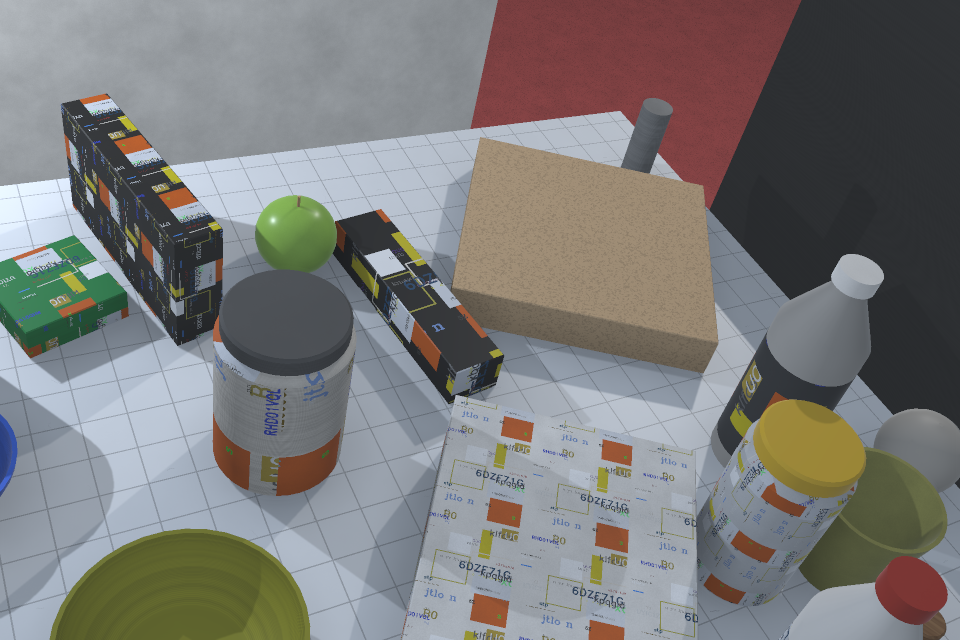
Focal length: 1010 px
Find the distance between the box seen at (587, 256) and the camera.
1: 141 cm
2: 33 cm
3: 54 cm
4: 87 cm
4
how far between the spot at pixel (636, 591) and the box seen at (587, 256)
1: 145 cm
2: 34 cm
3: 70 cm
2
Is the spot at pixel (201, 210) in front of the spot at pixel (484, 523), as seen from the camera?
1: Yes
2: No
2
Camera distance of the spot at pixel (114, 163)?
1: 108 cm
2: 74 cm
2
